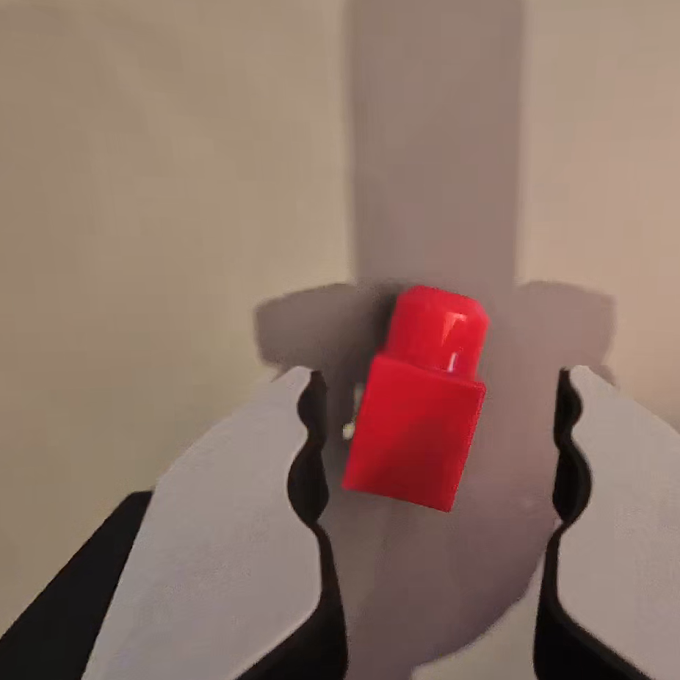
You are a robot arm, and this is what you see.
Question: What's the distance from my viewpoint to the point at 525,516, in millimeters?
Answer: 187 millimeters

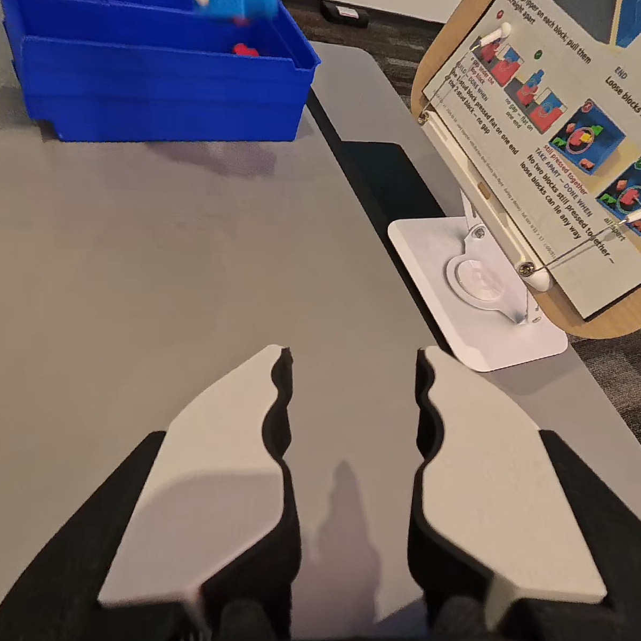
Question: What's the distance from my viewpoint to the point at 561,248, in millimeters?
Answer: 317 millimeters

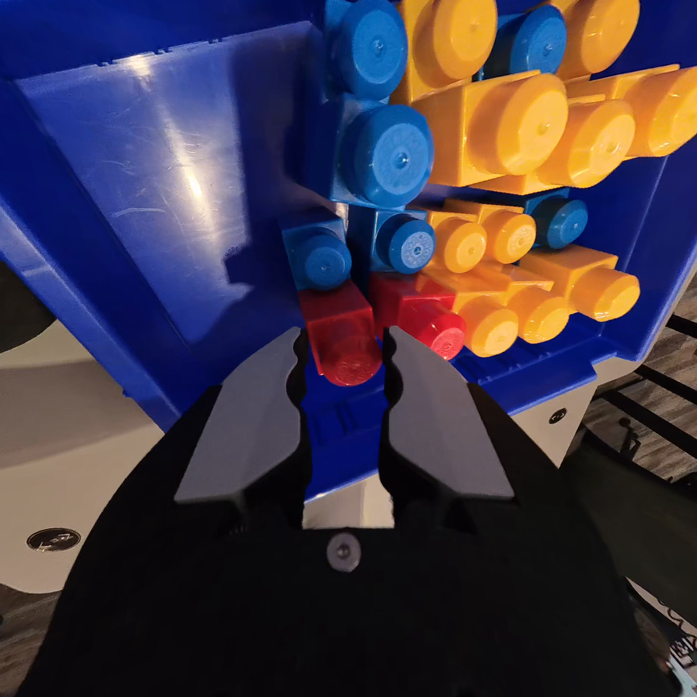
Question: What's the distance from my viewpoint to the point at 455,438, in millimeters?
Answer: 76 millimeters

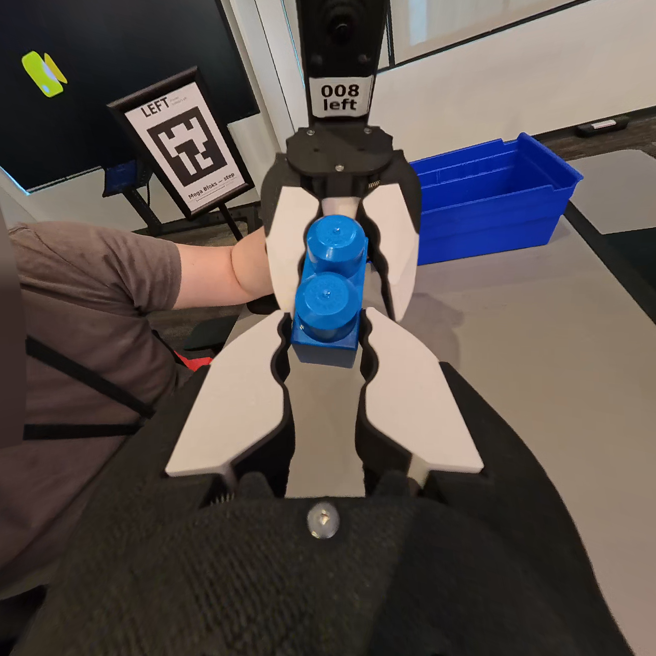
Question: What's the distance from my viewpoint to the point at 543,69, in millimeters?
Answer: 1990 millimeters

